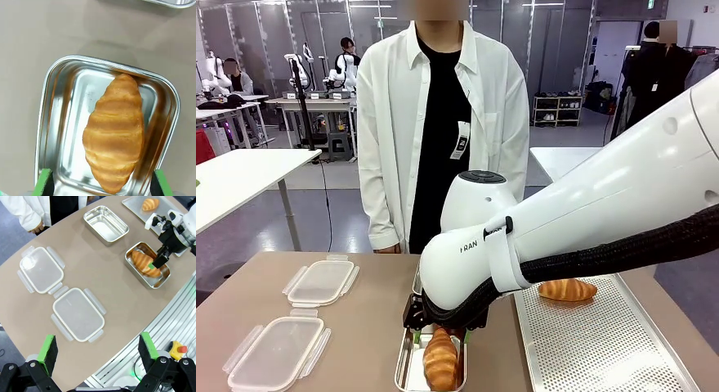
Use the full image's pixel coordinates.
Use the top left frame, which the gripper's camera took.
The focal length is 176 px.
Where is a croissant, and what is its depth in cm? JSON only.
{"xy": [113, 132], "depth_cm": 17.5}
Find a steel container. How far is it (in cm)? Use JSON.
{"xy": [47, 142], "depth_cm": 19.2}
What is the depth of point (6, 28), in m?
0.204
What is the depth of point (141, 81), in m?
0.190
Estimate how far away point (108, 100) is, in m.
0.181
